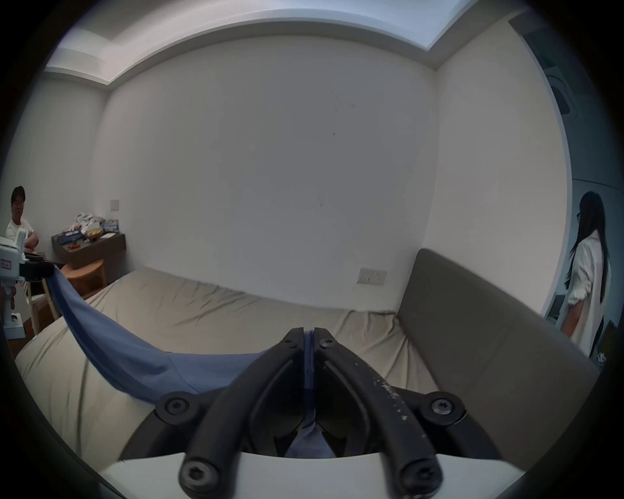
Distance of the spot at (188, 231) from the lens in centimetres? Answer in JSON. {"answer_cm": 102.7}
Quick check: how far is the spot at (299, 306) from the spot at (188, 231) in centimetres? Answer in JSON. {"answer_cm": 86.7}
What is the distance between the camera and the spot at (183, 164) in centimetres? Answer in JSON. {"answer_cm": 91.0}
